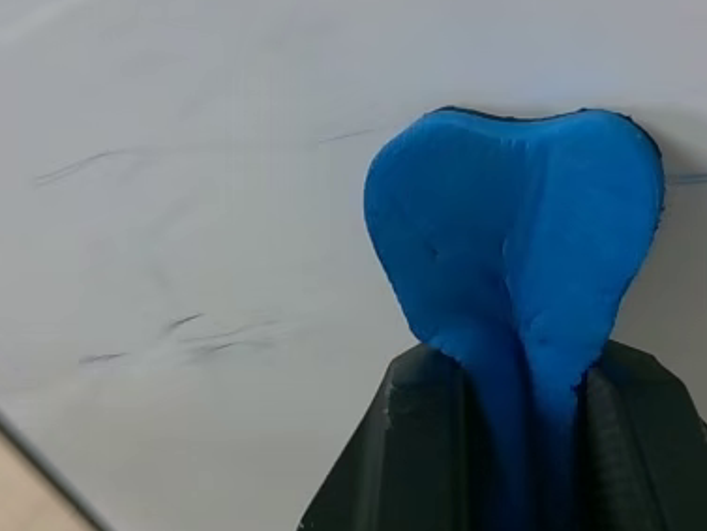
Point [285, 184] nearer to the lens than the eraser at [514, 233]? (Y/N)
N
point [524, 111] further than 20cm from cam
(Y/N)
N
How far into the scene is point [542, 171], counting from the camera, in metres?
0.083m
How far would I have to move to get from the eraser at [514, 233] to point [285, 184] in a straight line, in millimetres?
37mm
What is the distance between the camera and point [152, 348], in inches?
5.3in
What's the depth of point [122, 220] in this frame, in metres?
0.119m
